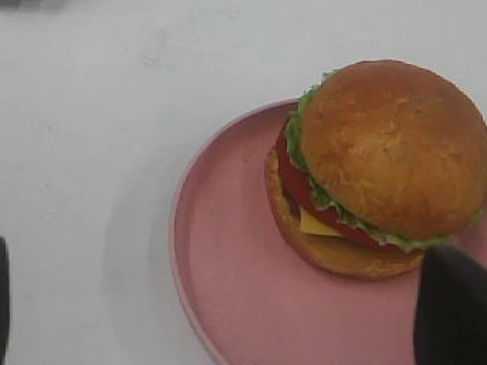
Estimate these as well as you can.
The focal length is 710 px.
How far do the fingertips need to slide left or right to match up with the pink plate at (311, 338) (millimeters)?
Estimate: 47mm right.
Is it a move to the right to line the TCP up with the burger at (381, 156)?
yes
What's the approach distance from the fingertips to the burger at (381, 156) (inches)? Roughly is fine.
Estimated 8in.
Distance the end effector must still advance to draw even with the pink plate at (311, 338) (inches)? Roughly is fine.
It's 7in.
